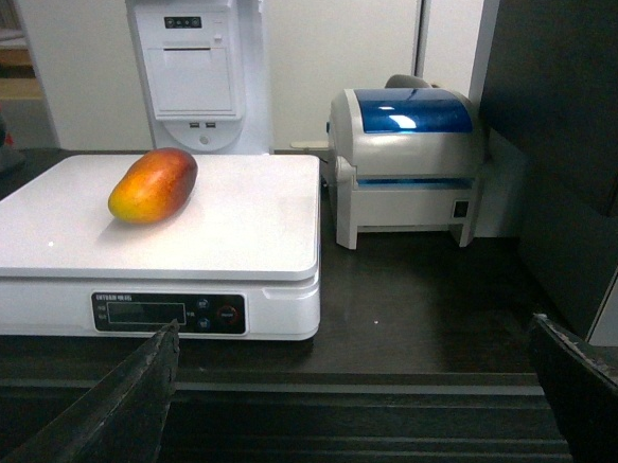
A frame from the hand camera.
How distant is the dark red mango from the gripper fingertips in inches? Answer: It's 13.3 in.
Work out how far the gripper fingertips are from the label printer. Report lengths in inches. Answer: The fingertips are 16.2 in from the label printer.
